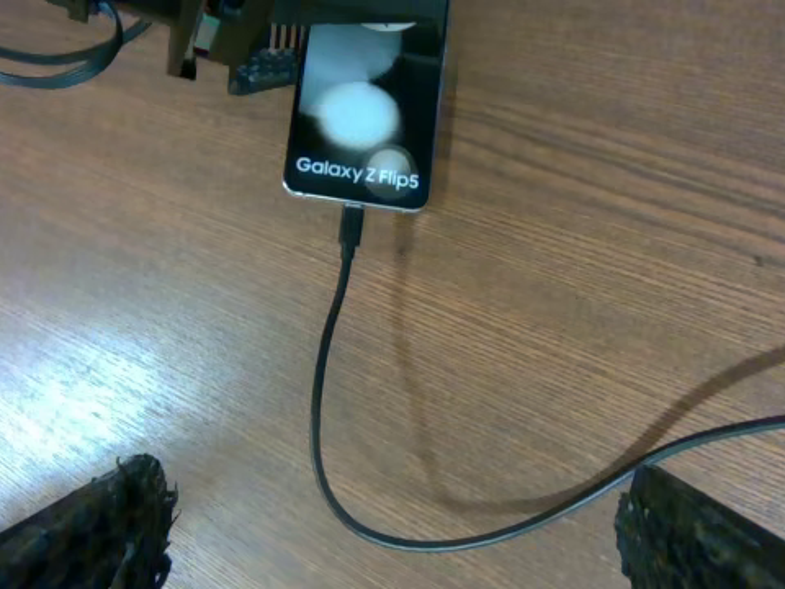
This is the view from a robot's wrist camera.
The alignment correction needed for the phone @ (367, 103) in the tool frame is 0.02 m to the left and 0.05 m up.
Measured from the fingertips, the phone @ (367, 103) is 0.21 m away.
